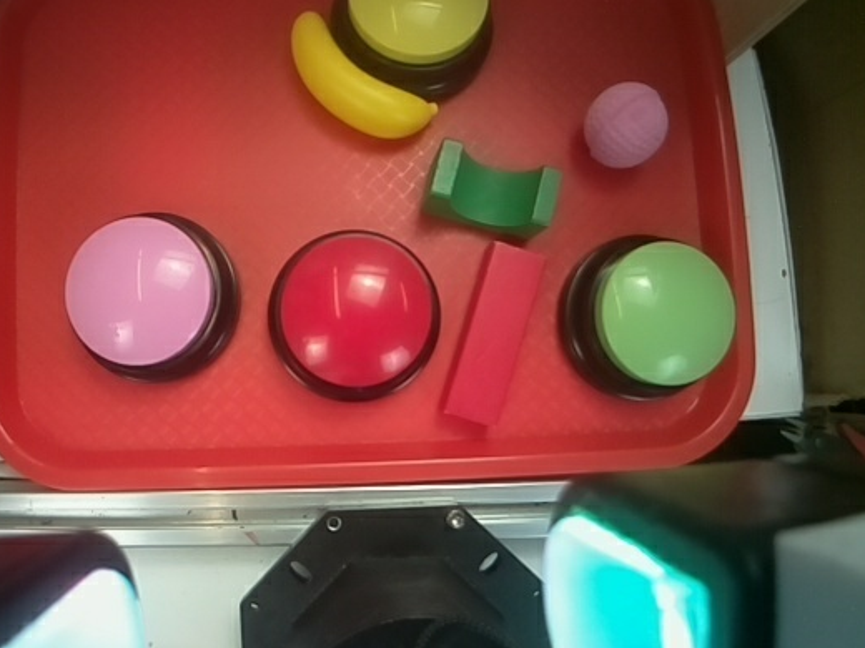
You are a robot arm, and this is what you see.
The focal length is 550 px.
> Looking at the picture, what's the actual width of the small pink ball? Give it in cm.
4.1 cm.
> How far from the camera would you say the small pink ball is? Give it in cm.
26.6 cm.
